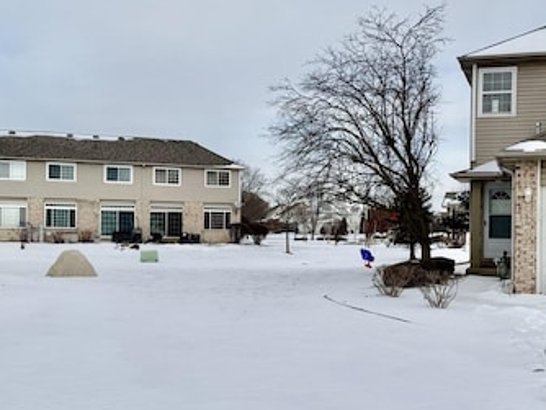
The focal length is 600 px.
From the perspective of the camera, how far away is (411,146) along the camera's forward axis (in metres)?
19.7

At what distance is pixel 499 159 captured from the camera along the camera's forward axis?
13.1m

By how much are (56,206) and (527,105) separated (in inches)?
1399

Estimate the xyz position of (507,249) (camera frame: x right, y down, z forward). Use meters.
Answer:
(7.33, 1.37, 17.74)

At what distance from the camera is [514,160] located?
13071mm

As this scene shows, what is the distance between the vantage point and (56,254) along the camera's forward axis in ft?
106

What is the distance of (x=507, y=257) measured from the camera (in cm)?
1725

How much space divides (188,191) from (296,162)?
87.2ft

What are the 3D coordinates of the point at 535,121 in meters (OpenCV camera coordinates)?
(7.97, -2.55, 17.26)

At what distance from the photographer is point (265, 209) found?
70300 millimetres

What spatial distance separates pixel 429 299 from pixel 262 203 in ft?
193

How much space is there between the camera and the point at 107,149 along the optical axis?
150 feet

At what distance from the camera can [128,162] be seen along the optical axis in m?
44.6

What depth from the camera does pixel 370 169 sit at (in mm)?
19446

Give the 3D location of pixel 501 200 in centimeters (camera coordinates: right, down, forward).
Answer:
(710, -17, 1775)

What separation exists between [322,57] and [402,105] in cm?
339
